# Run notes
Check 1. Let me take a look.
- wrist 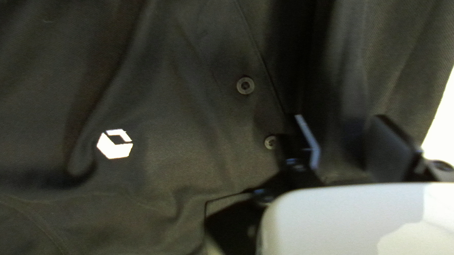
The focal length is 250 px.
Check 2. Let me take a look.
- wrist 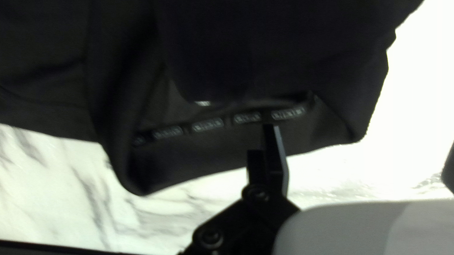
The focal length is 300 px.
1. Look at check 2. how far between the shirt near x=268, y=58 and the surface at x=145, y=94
3.3 inches
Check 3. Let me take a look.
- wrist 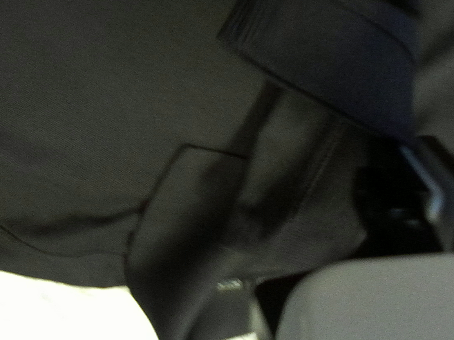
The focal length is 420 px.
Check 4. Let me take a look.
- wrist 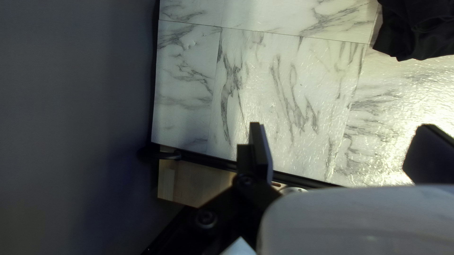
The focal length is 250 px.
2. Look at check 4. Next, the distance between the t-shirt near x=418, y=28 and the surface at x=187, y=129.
20.1 inches
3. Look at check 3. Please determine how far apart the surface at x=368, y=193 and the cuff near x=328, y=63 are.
2.0 inches
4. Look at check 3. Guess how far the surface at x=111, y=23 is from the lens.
5.8 inches
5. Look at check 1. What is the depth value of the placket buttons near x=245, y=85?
6.8 inches
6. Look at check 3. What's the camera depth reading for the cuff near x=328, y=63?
5.9 inches
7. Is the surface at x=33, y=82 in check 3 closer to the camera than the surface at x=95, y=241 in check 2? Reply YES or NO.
YES
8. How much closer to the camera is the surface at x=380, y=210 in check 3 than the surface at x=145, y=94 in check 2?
3.3 inches
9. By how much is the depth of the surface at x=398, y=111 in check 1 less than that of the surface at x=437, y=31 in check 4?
10.5 inches
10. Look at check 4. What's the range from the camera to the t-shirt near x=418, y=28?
17.1 inches
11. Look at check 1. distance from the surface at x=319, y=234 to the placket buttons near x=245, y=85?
4.8 inches
